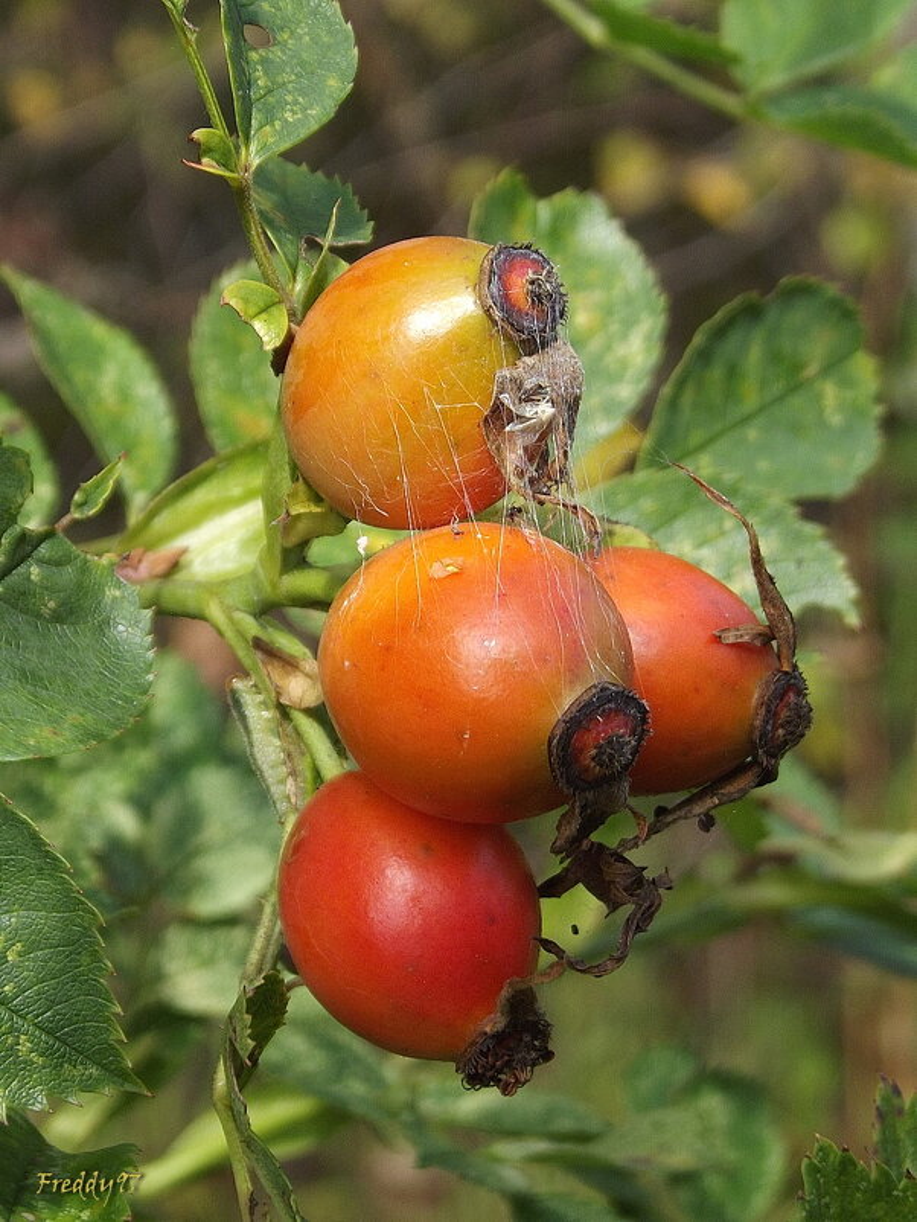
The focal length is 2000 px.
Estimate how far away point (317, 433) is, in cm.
10.7
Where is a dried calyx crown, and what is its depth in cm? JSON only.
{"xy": [523, 294], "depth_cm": 10.4}
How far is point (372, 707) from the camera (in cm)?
10.1
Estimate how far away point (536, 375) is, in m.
0.105
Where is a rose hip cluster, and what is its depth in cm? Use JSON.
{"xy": [486, 658], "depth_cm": 9.8}
